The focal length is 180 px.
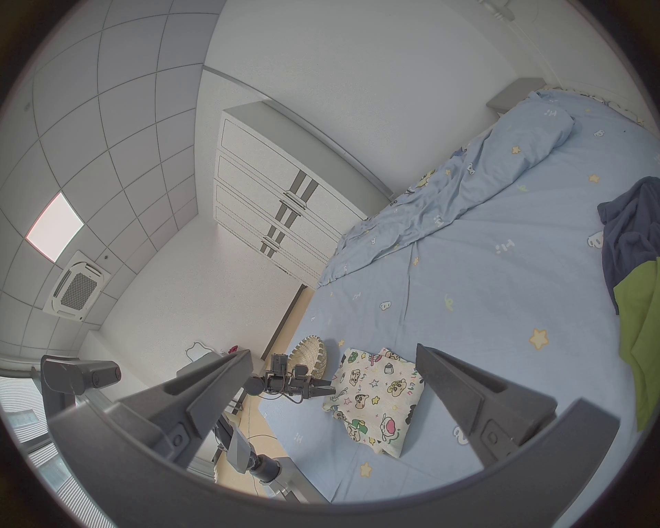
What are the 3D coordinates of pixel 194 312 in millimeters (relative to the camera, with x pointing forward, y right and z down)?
(2816, -2546, 905)

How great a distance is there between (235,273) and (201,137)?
256.5cm

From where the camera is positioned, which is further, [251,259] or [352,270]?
[251,259]

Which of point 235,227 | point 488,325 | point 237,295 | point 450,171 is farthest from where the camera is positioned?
point 237,295

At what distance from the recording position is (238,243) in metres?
3.647

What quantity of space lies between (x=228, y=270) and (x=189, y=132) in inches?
101.91

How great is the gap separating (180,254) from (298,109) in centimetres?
343.9

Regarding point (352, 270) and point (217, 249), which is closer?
point (352, 270)

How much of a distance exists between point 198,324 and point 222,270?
118.0 cm

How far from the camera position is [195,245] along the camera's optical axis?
319.3 centimetres

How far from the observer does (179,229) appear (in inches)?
119.26

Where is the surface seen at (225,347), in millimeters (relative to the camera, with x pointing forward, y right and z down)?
(2895, -1959, 1561)

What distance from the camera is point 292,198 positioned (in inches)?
59.95

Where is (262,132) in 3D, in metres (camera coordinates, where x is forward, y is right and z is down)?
(1.144, -0.523, -1.040)

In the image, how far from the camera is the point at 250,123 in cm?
111.2

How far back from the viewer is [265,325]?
135.33 inches

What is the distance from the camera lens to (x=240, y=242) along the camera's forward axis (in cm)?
366.8

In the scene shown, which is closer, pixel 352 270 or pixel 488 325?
pixel 488 325

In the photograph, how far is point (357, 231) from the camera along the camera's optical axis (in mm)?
1269

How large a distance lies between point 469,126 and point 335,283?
5.217ft

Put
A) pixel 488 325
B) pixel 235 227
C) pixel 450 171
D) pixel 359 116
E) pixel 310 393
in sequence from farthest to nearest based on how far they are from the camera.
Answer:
pixel 235 227, pixel 359 116, pixel 450 171, pixel 310 393, pixel 488 325

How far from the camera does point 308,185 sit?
4.453ft

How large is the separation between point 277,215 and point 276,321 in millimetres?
2560
